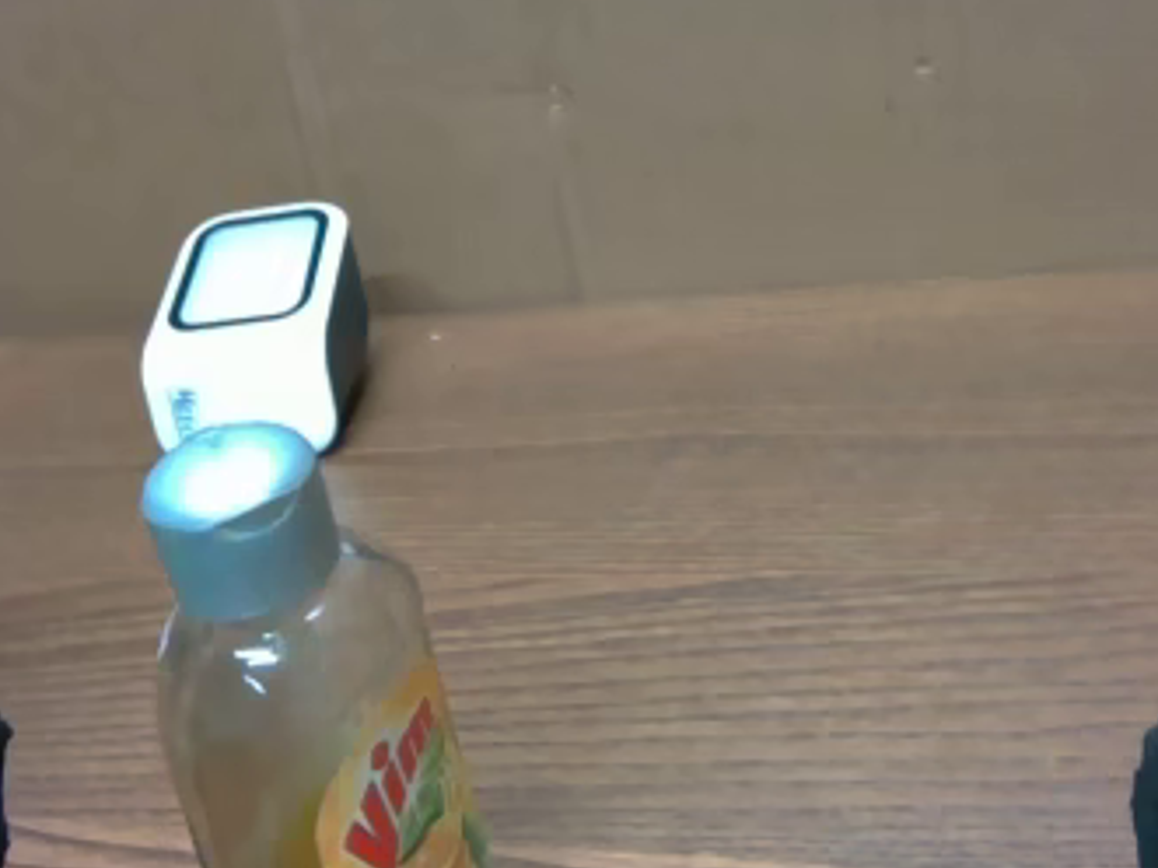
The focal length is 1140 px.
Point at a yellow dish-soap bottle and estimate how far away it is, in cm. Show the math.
Pixel: (320, 775)
Endpoints: (168, 762), (440, 681)
Apparent size = sqrt((440 - 168)**2 + (762 - 681)**2) = 284 px
True size ~ 5.3 cm
Depth = focal length * true size / apparent size = 1140 * 5.3 / 284 = 21.3 cm
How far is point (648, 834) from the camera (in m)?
0.315
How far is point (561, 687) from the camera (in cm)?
37.3
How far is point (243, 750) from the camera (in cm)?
21.0
